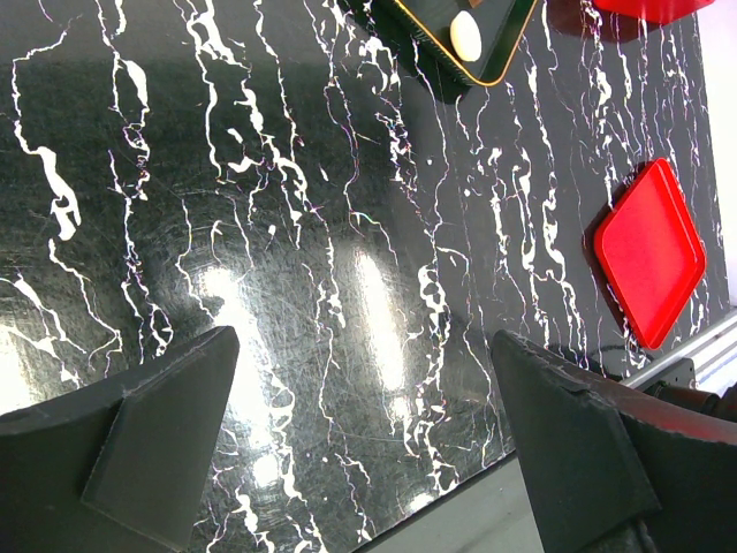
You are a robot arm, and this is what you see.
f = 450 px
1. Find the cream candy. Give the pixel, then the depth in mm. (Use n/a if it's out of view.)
[466, 35], 384 millimetres
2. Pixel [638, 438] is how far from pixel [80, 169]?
about 296 millimetres
